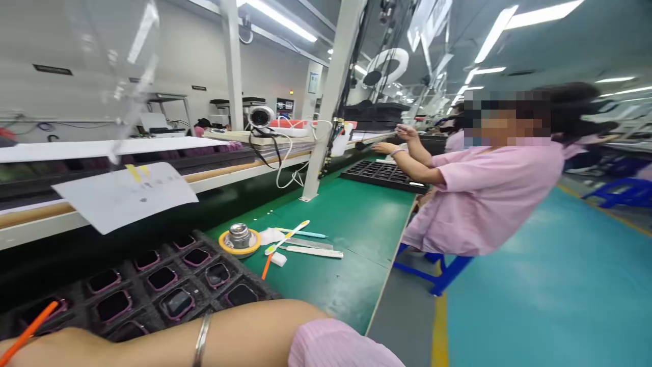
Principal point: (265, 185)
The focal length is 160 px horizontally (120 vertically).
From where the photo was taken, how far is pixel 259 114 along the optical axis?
1.225 feet

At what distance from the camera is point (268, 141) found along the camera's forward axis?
0.380 meters

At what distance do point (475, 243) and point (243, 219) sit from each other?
1.008m

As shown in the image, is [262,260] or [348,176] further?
[348,176]

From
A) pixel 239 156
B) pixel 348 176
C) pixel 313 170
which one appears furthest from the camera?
pixel 348 176

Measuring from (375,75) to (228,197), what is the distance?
82.4 centimetres

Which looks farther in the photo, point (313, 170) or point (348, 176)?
point (348, 176)

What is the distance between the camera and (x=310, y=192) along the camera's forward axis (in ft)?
2.073

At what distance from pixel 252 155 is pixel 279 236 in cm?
28.2

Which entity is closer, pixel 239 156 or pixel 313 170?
pixel 239 156

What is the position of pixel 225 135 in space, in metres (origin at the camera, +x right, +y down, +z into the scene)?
(-0.116, -0.190, 0.469)

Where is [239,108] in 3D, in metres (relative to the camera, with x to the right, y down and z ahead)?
(-0.119, -0.449, 0.717)

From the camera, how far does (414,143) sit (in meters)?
0.900

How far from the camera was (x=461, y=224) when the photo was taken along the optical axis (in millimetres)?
711

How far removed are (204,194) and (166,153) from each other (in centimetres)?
61.2

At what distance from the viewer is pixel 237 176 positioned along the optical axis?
361 mm

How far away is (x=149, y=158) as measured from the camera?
0.269 m

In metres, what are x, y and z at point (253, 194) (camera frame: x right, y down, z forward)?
(-0.079, 0.068, 0.985)

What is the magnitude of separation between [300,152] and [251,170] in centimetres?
21.2

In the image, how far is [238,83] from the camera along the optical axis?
0.675 metres

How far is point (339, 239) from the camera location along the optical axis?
422 millimetres

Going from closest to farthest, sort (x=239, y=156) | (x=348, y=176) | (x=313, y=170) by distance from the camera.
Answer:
(x=239, y=156) → (x=313, y=170) → (x=348, y=176)

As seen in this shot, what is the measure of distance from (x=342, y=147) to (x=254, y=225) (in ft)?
1.434
